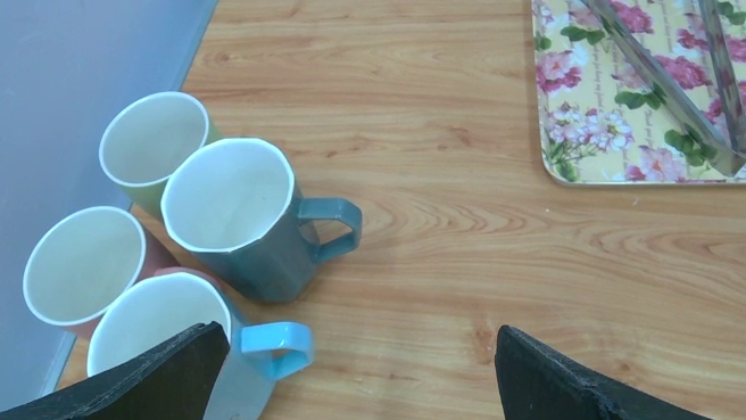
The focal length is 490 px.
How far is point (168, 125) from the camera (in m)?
0.366
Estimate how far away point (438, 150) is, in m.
0.415
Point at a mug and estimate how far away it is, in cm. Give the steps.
Location: (240, 215)
Edges: (182, 164), (318, 264)
Size in the image = sqrt((318 - 182)**2 + (264 - 164)**2) = 169 px
Actual size ~ 11.0 cm
Depth = focal length * actual size / size in the image = 490 * 11.0 / 169 = 31.9 cm
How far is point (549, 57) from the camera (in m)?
0.431
